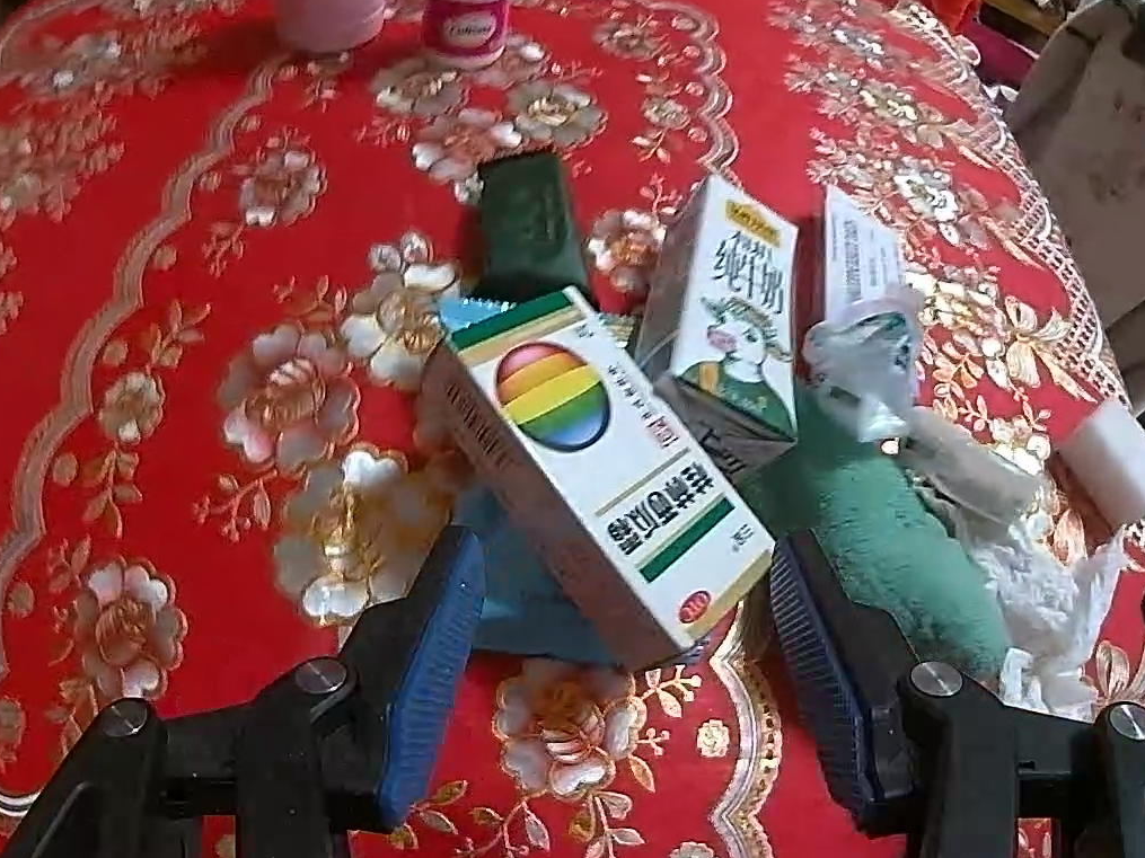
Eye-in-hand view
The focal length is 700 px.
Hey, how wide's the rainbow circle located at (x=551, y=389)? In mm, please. 33mm
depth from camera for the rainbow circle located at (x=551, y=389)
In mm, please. 185mm
